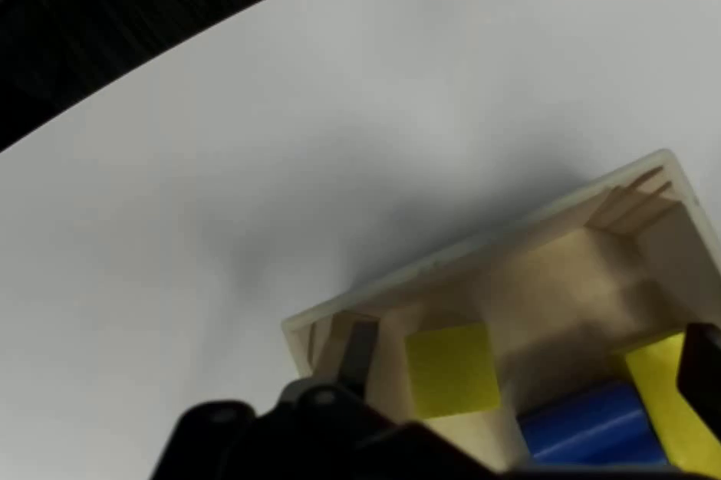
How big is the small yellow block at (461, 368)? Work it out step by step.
True span ≈ 3.0 cm
Opposite edges: (409, 377), (493, 364)
Apparent span = √((493 − 409)² + (377 − 364)²) = 85 px
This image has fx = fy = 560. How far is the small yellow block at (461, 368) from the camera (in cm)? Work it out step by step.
Depth = focal length × true span / apparent span = 560 × 3.0 / 85 = 19.8 cm
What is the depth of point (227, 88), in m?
0.258
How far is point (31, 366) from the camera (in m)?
0.254
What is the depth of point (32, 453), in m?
0.250
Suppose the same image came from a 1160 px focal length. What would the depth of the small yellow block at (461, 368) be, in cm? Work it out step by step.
Depth = focal length × true span / apparent span = 1160 × 3.0 / 85 = 40.9 cm
